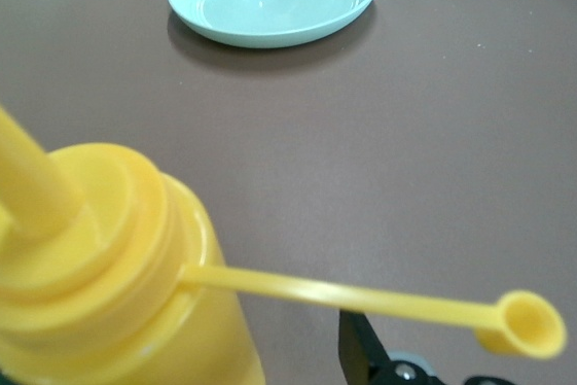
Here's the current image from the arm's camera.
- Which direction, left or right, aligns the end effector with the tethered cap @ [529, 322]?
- Right.
